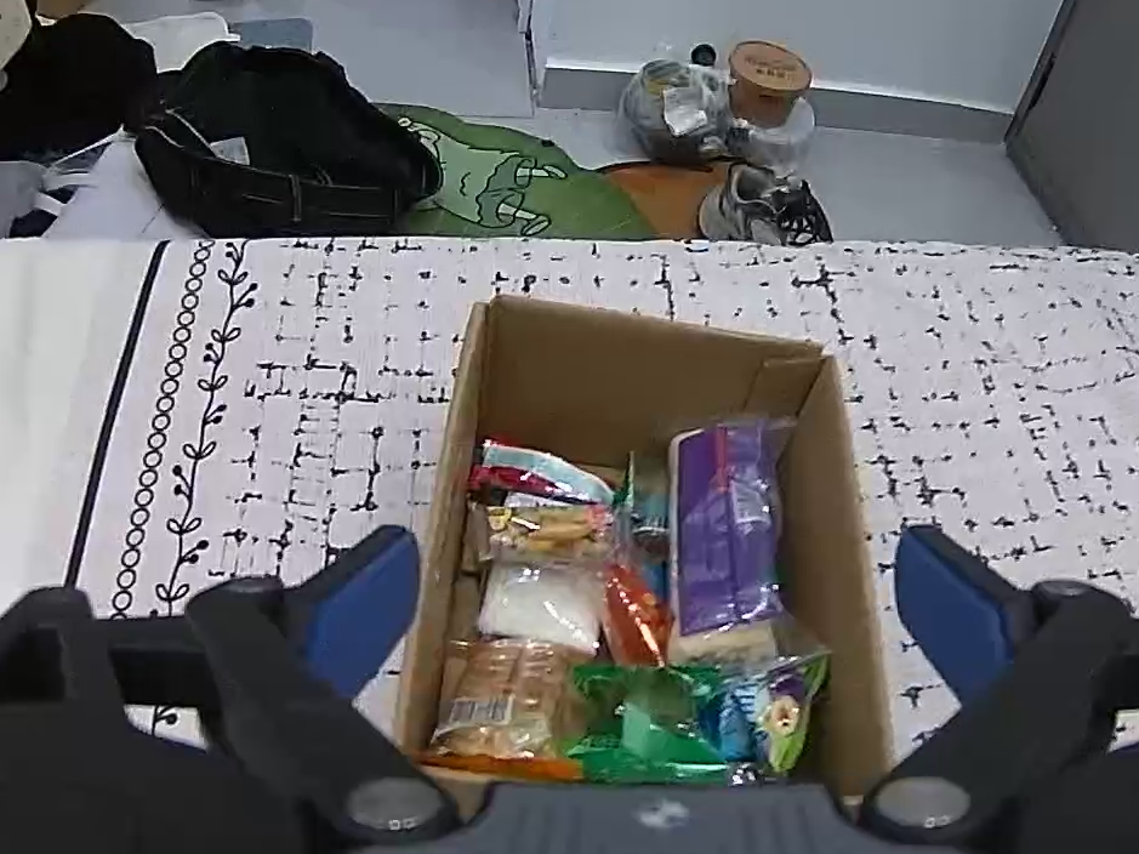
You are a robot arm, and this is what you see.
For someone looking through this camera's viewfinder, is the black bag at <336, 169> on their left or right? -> left
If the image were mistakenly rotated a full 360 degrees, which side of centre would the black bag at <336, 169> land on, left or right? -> left
